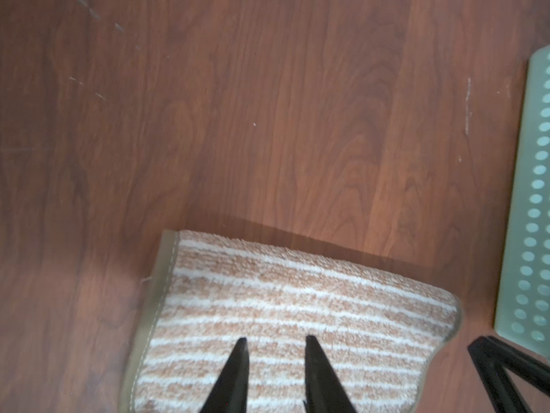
(1) I want to know how far the point at column 274, row 323 is from the camera. (Unit: centimeters) Format: JSON
Solution: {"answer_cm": 15.9}
(2) farther from camera: the point at column 538, row 250 or the point at column 198, row 70? Format: JSON
Solution: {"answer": "point at column 538, row 250"}
(3) When you look at this photo, can you tell me which of the two, the point at column 451, row 51 or the point at column 30, row 311, is positioned farther away from the camera that took it? Format: JSON
Solution: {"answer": "point at column 451, row 51"}
(4) How far off is the point at column 393, row 158 from the point at column 198, row 70, in centimeters? Format: JSON
Solution: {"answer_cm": 16.2}
(5) Check whether the distance from the camera to the point at column 212, row 244 is below 10 centimetres. Format: JSON
Solution: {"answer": false}
(6) The point at column 212, row 244 to the point at column 274, row 323, how far, in centimeters? Format: JSON
Solution: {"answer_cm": 6.8}
(7) Along the viewing direction, how far away is the point at column 393, row 158, in centimeters? Format: JSON
Solution: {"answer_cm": 19.6}
